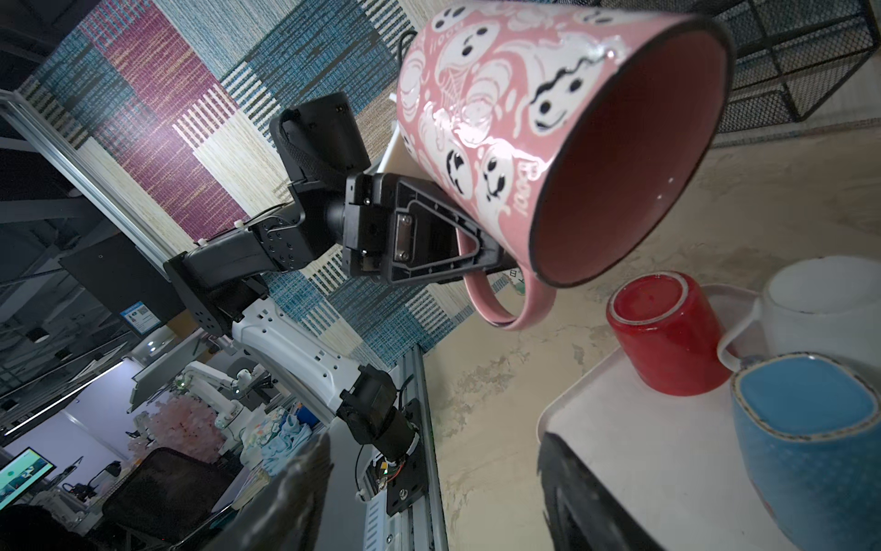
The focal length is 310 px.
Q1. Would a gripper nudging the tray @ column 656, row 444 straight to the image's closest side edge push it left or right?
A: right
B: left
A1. A

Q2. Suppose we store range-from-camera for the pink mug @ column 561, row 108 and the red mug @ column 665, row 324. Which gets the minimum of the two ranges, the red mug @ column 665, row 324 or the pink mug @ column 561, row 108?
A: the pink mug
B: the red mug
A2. A

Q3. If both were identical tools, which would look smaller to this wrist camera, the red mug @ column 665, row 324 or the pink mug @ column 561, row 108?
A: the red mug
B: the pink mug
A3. A

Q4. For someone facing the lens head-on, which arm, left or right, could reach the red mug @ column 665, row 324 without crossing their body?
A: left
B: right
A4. A

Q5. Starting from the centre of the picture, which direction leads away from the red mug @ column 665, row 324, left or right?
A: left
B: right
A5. A

